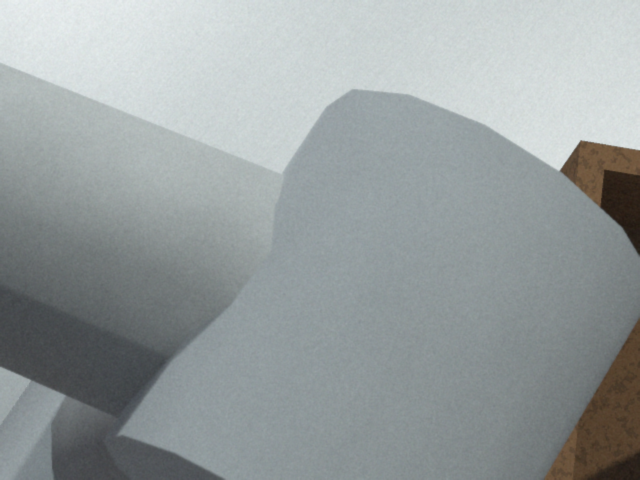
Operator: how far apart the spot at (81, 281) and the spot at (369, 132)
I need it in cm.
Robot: 7.0 centimeters
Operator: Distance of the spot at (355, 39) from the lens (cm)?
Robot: 100.5 centimeters
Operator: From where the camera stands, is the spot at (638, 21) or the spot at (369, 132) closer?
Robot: the spot at (369, 132)
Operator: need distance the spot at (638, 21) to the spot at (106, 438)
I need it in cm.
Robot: 60.7 centimeters
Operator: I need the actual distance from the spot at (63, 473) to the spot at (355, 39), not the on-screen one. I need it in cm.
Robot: 37.2 centimeters
